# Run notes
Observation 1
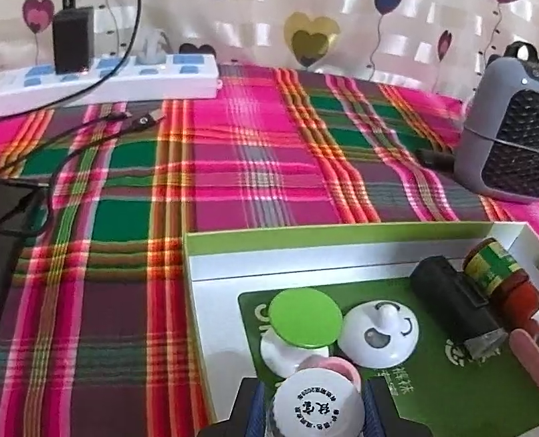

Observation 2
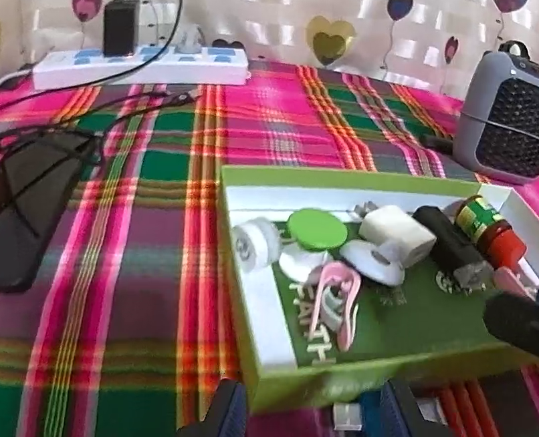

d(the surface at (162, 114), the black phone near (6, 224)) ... 19 cm.
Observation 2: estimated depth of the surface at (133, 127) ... 35 cm.
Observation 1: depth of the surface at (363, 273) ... 24 cm.
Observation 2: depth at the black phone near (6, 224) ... 22 cm.
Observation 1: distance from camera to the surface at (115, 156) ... 30 cm.
